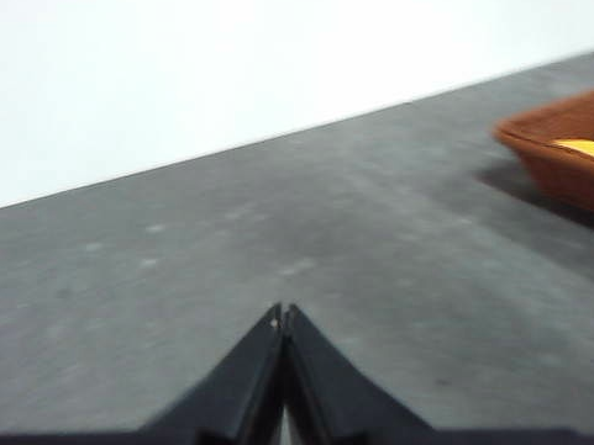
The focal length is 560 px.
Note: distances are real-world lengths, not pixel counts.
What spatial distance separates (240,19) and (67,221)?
1.061 feet

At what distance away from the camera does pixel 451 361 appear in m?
0.342

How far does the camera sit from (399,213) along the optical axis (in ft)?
1.719

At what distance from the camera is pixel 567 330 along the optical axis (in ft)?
1.159

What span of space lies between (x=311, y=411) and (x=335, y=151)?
24.44 inches

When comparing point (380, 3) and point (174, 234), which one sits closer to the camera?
point (174, 234)

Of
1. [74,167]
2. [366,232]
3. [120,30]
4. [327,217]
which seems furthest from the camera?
[74,167]

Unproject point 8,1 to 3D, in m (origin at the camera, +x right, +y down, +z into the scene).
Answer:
(-0.313, -0.240, 0.599)

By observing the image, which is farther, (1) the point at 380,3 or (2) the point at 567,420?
(1) the point at 380,3

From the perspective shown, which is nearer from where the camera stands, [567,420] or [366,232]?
[567,420]

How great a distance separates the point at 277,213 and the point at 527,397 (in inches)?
12.10

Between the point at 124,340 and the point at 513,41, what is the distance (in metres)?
0.732

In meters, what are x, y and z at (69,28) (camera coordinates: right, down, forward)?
(-0.259, -0.221, 0.632)

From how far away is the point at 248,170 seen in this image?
0.678 meters

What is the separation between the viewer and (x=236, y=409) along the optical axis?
8.5 cm

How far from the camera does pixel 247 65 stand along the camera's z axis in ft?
2.378

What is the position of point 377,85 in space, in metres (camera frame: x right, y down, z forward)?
(0.115, -0.197, 0.804)

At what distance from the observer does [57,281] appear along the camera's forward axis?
501mm

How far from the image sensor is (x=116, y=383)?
36.8 centimetres

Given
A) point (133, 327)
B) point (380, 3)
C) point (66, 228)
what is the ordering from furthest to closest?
point (380, 3), point (66, 228), point (133, 327)

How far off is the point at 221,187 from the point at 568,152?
1.177 ft

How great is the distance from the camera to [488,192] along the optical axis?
53.6 centimetres

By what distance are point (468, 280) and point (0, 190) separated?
21.88 inches
